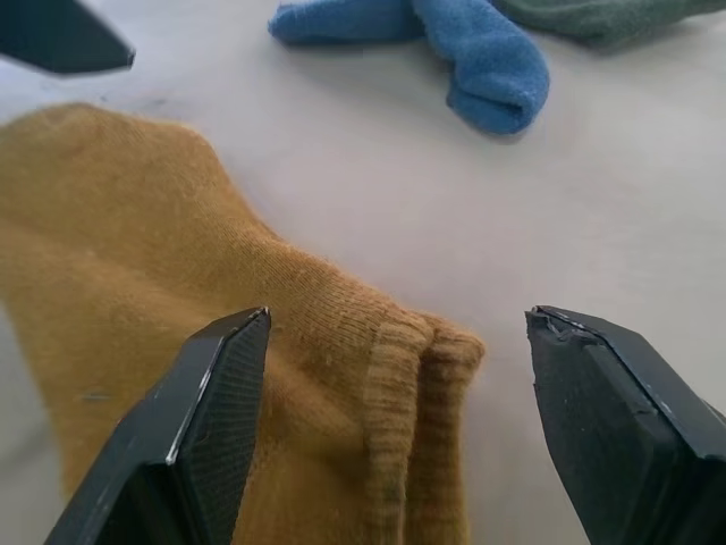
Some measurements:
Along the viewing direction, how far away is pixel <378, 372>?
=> 10.2cm.
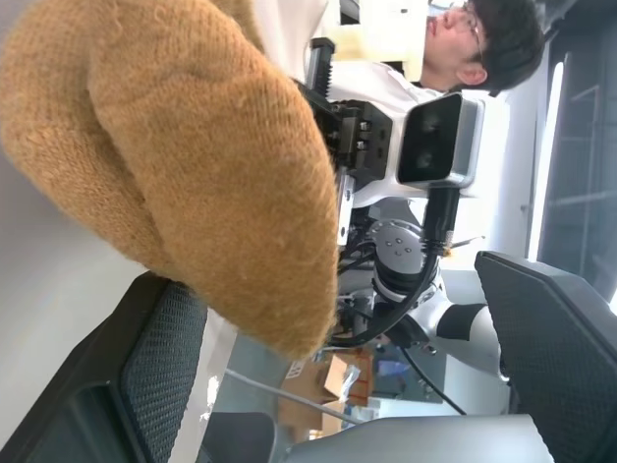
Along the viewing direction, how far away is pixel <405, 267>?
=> 33.2cm.
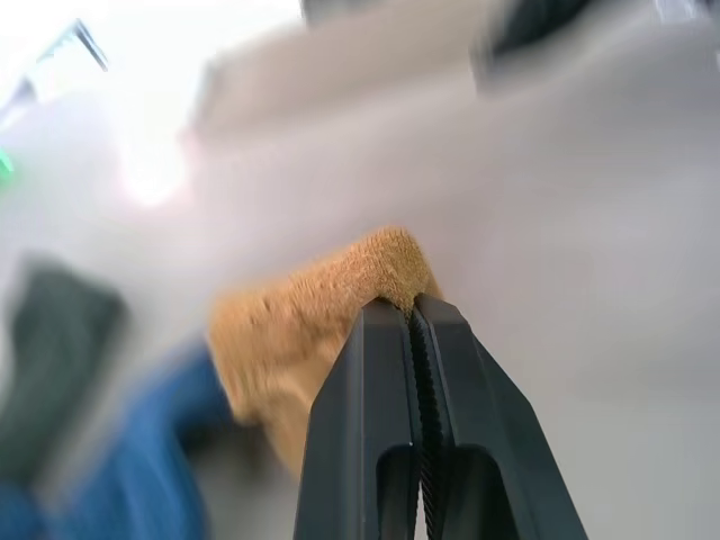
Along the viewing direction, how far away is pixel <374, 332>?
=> 7.8cm.
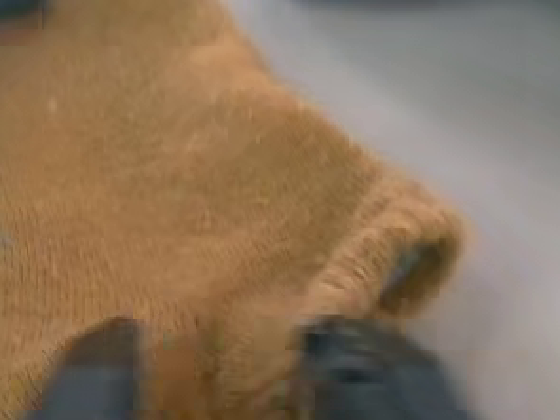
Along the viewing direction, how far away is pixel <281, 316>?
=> 10.9cm.
